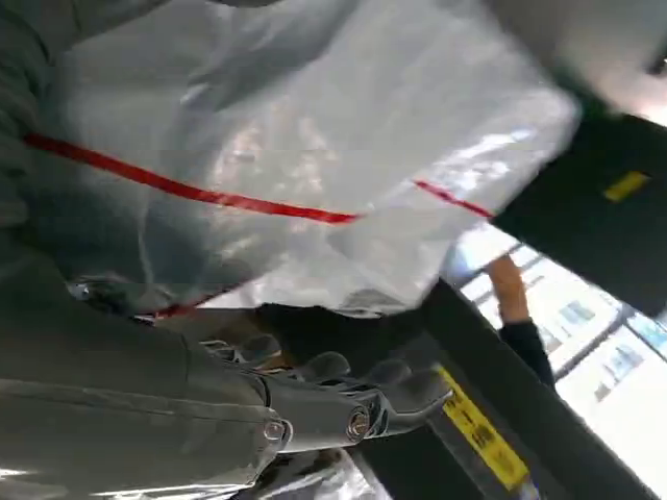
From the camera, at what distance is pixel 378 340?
0.370m

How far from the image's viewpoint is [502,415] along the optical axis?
33.5 cm

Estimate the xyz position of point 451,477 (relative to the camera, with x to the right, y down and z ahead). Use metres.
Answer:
(0.082, 0.158, 0.310)

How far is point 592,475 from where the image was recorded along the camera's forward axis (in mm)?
311

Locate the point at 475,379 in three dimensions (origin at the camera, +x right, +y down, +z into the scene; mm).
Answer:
(111, 101, 351)

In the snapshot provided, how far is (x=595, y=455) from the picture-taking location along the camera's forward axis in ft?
1.049

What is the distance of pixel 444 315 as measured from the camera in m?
0.385

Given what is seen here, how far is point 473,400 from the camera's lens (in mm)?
342

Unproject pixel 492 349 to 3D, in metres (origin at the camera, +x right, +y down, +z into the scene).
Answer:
(0.129, 0.081, 0.366)

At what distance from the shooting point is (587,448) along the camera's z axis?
1.058ft

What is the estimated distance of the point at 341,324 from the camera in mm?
377

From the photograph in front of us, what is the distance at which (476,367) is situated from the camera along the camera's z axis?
0.357 meters
